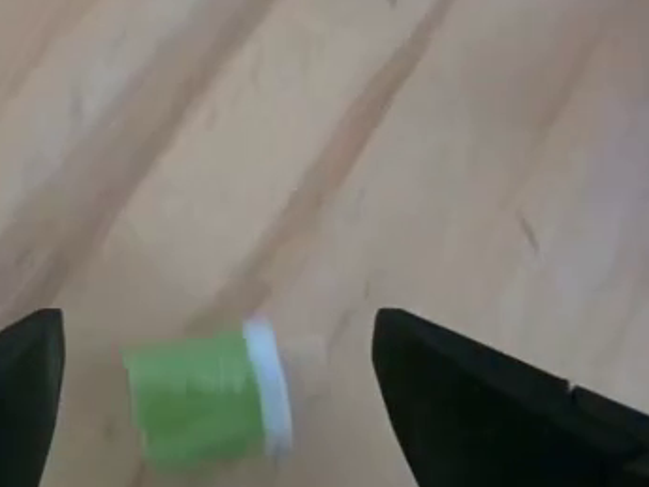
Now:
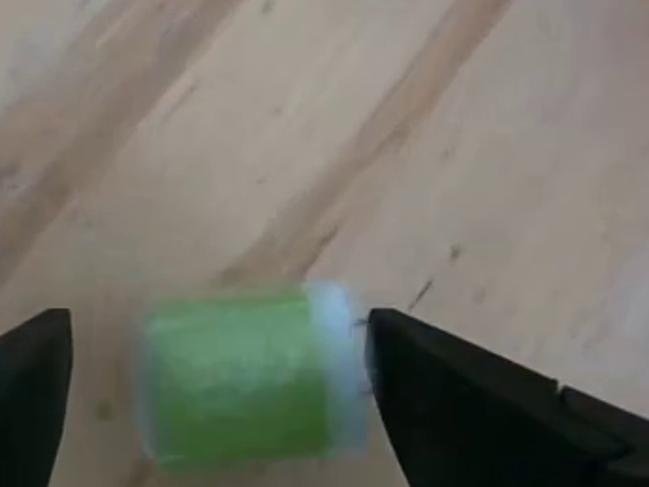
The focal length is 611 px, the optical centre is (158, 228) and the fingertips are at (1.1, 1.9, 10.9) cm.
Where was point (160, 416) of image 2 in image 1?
[146, 429]
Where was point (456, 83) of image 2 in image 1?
[358, 163]
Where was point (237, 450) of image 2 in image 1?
[205, 450]
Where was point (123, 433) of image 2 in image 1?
[124, 448]
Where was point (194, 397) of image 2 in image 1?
[168, 411]
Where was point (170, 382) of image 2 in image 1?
[151, 400]
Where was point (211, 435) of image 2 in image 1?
[185, 440]
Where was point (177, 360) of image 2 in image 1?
[158, 388]
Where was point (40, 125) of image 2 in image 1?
[46, 219]
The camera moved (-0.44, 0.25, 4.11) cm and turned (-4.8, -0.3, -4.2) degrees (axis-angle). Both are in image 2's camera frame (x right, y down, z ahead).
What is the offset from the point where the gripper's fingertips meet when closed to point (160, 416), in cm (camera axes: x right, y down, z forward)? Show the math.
Same point in image 1: (146, 429)
Lens distortion: small
With the camera's turn undone = (146, 429) rotated by (4.8, 0.3, 4.2) degrees = (137, 372)
Disparity in y = 372 - 416 = -44 px
Pixels from centre = 372 - 228 = 144 px
Depth = (focal length · move down - pixels from centre · move ahead) / disparity = (611 · 0.25 - 144 · 4.11) / (-44) = (152.75 - 591.84) / (-44) = -439.09 / (-44) = 10.0 cm
Right of the camera = (x - centre x) · depth / focal length = (160 - 158) · 10.0 / 611 = 0.0 cm
Down from the camera = (y - centre y) · depth / focal length = (416 - 228) · 10.0 / 611 = 3.1 cm
From the fingertips = (right, down, depth) - fingertips = (0.0, 3.1, 10.0) - (1.1, 1.9, 10.9) = (-1.1, 1.2, -0.9) cm
Would the fingertips close on that exact spot? yes
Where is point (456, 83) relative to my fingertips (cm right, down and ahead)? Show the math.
Same point in image 1: (358, 163)
Lens distortion: small
With the camera's turn undone = (358, 163) rotated by (4.8, 0.3, 4.2) degrees = (370, 126)
Disparity in x = 370 - 456 = -86 px
Pixels from centre = 370 - 158 = 212 px
Depth = (focal length · move right - pixels from centre · move ahead) / disparity = (611 · (-0.44) - 212 · 4.11) / (-86) = (-268.84 - 871.32) / (-86) = -1140.16 / (-86) = 13.3 cm
Right of the camera = (x - centre x) · depth / focal length = (456 - 158) · 13.3 / 611 = 6.5 cm
Down from the camera = (y - centre y) · depth / focal length = (83 - 228) · 13.3 / 611 = -3.2 cm
From the fingertips = (right, down, depth) - fingertips = (6.5, -3.2, 13.3) - (1.1, 1.9, 10.9) = (5.4, -5.1, 2.4) cm
Would the fingertips close on that exact spot? no
